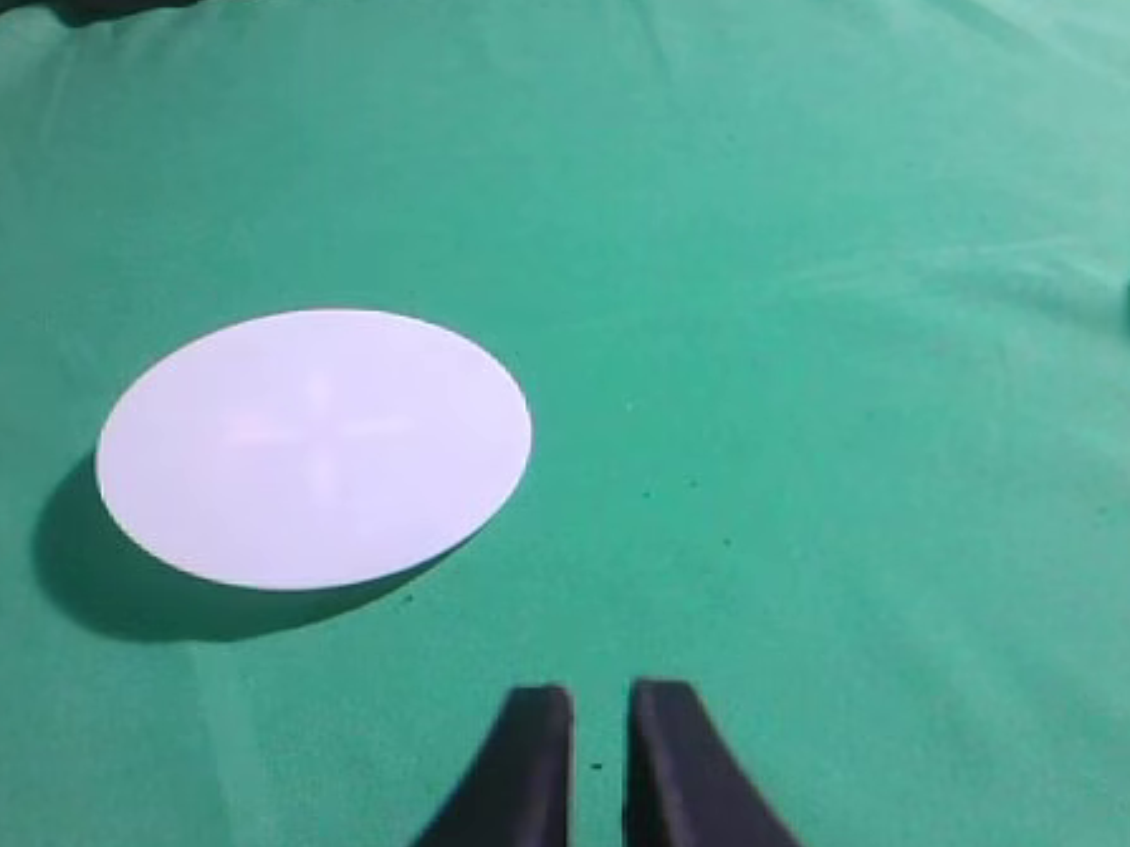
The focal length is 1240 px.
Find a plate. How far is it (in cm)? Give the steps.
Location: (317, 446)
Edges: (97, 465), (531, 434)
Size in pixels = √((531 - 97)² + (465 - 434)²) = 435 px
True size ≈ 11.7 cm
Depth = focal length × true size / size in pixels = 1240 × 11.7 / 435 = 33.4 cm
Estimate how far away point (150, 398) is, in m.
0.356
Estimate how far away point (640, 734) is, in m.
0.105
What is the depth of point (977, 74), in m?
0.492
